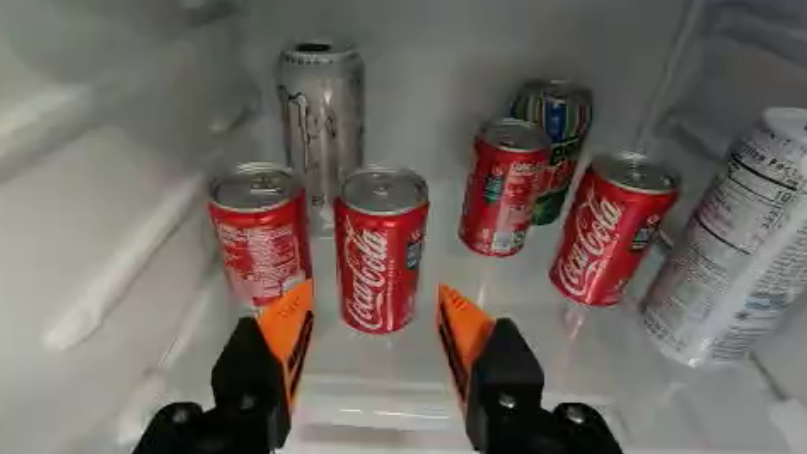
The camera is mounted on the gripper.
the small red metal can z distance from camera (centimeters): 24
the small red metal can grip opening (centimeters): 5
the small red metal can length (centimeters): 11
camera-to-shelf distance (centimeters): 27
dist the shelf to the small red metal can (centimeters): 8
